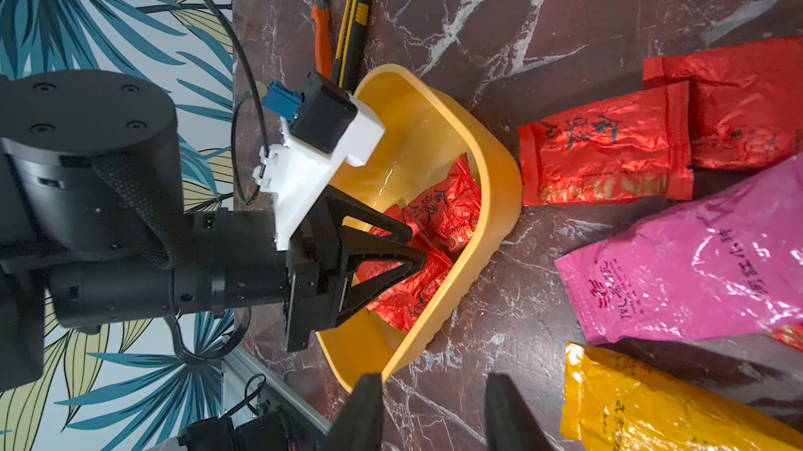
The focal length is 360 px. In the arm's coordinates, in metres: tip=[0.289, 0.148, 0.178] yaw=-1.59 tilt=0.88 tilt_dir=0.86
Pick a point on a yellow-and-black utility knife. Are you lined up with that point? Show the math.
Yellow-and-black utility knife: pixel (354, 24)
Where the gripper would land if lowered vertically: (608, 296)
Offset right in the picture ≈ -0.252 m
Offset up in the picture ≈ 0.228 m
Picture right, in the arm's axes = (cos(yaw), sin(yaw)) = (cos(-1.59), sin(-1.59)) = (-0.019, -1.000)
Picture up, in the arm's axes = (-sin(yaw), cos(yaw)) = (1.000, -0.019)
Move = offset right × picture right + offset up × picture up = -0.252 × (-0.019, -1.000) + 0.228 × (1.000, -0.019) = (0.233, 0.248) m
Target = tip + move = (0.289, 0.148) + (0.233, 0.248) = (0.522, 0.396) m
Length of the move = √(0.233² + 0.248²) = 0.340 m
Lined up (within 0.02 m)? 0.340 ≥ 0.02, so no
